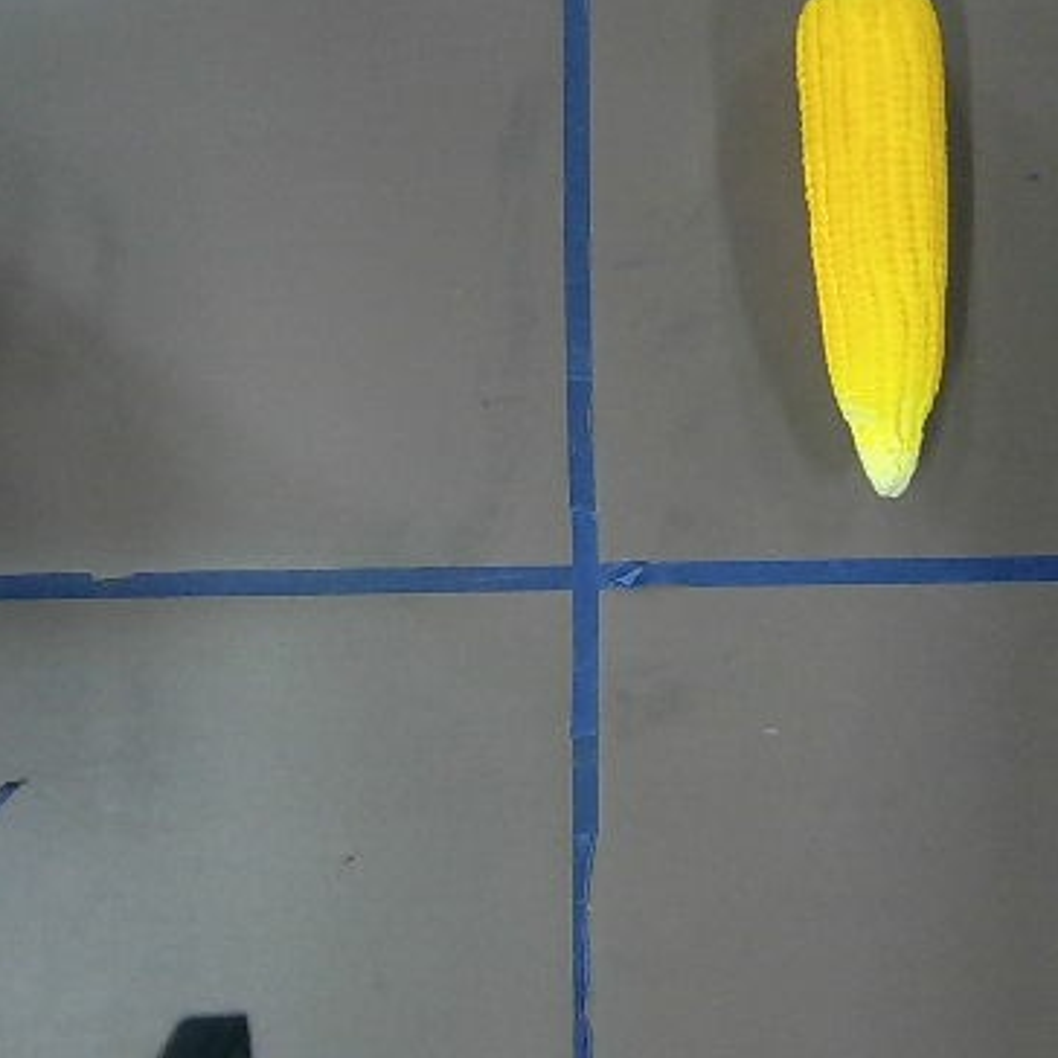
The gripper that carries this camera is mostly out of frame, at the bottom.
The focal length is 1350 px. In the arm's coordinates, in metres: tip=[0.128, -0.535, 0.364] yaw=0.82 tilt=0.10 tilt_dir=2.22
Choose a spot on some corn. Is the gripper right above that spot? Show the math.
Corn: at (870, 47)
Where the gripper would land: (580, 700)
Offset right in the picture ≈ 0.106 m
Offset up in the picture ≈ 0.231 m
Picture right, in the arm's axes = (cos(yaw), sin(yaw)) = (cos(0.82), sin(0.82)) = (0.682, 0.731)
Picture up, in the arm's axes = (-sin(yaw), cos(yaw)) = (-0.731, 0.682)
Move = offset right × picture right + offset up × picture up = 0.106 × (0.682, 0.731) + 0.231 × (-0.731, 0.682) = (-0.097, 0.235) m
Goal = tip + move = (0.128, -0.535) + (-0.097, 0.235) = (0.031, -0.300) m
Length of the move = √((-0.097)² + 0.235²) = 0.254 m
Lined up (within 0.02 m)? 0.254 ≥ 0.02, so no
